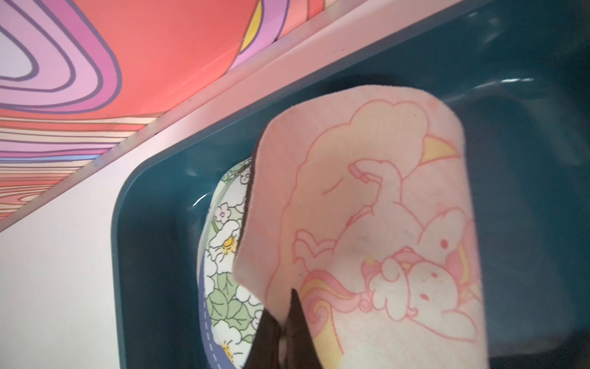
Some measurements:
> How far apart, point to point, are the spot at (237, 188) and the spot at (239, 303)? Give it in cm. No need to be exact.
9
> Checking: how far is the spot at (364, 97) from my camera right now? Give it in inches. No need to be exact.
4
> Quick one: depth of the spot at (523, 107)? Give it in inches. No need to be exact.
6
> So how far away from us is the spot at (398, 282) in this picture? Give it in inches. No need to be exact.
4
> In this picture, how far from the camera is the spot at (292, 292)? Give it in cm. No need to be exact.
9
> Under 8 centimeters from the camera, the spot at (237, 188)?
No
